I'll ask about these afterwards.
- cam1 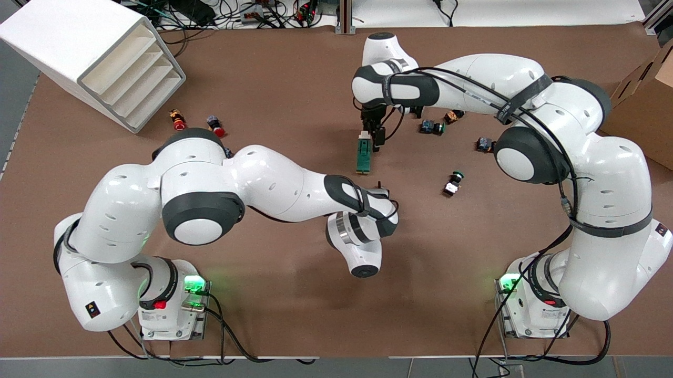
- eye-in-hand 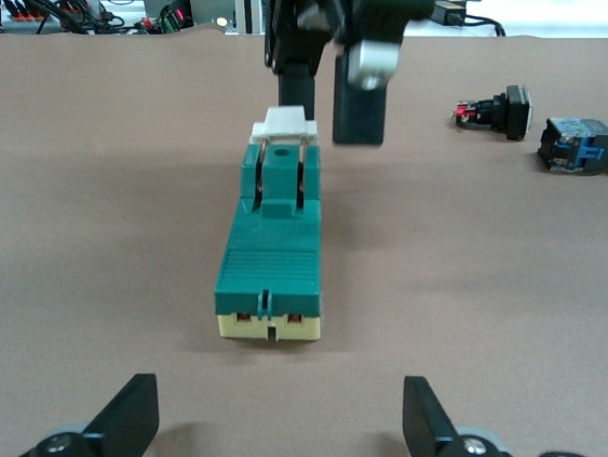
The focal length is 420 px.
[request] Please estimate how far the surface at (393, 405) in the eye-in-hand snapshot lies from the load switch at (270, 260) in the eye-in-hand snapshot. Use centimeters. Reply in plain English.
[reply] About 7.6 cm apart.
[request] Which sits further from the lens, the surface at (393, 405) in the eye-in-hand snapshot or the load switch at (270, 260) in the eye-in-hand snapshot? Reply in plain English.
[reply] The load switch at (270, 260) in the eye-in-hand snapshot is more distant.
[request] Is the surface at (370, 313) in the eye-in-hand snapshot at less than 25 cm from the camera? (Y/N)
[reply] Y
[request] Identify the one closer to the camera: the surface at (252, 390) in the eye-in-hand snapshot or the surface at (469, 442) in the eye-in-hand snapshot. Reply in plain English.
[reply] That's the surface at (469, 442) in the eye-in-hand snapshot.
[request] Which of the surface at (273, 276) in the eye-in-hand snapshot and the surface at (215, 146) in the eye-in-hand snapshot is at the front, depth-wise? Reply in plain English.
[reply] The surface at (273, 276) in the eye-in-hand snapshot is nearer the lens.
